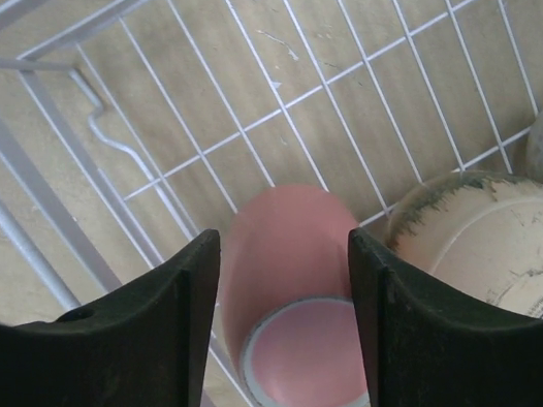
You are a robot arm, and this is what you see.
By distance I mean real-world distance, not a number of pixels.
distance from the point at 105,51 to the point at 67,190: 9.5 centimetres
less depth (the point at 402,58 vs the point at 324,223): the point at 324,223
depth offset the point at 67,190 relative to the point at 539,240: 11.6 centimetres
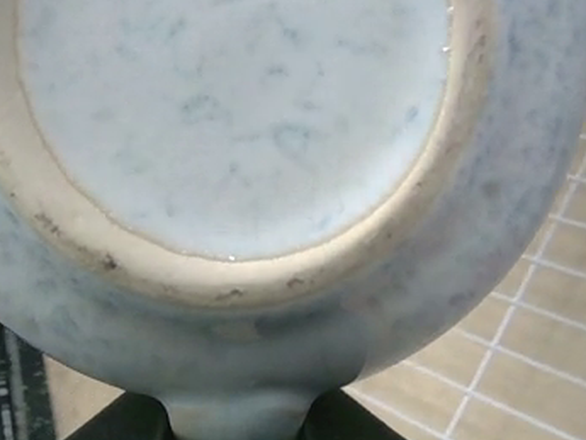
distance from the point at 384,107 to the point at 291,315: 2.6 centimetres
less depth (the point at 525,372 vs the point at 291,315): the point at 291,315
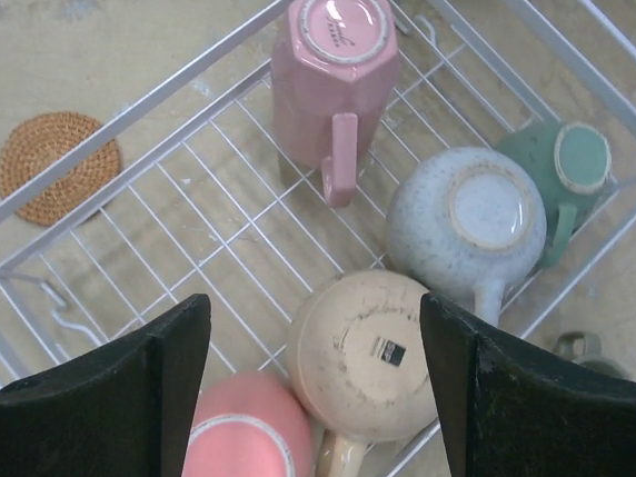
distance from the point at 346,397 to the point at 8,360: 18.5 centimetres
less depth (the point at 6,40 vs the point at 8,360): the point at 8,360
